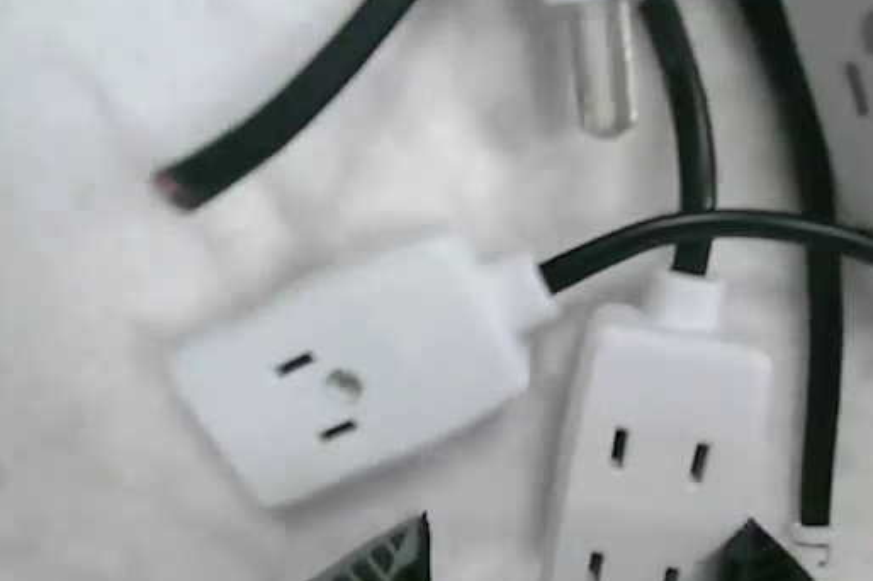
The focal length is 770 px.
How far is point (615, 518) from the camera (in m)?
0.127
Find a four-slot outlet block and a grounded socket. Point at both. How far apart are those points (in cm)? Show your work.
Four-slot outlet block: at (653, 462), depth ≈ 12.3 cm
Grounded socket: at (349, 367), depth ≈ 11.9 cm
Gap across the image ≈ 5.1 cm
Depth gap = 12.3 - 11.9 = 0.4 cm
Total distance = √(gap across the image² + depth gap²) = √(5.1² + 0.4²) = 5.1 cm
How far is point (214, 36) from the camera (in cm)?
11.9
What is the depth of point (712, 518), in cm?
12.5
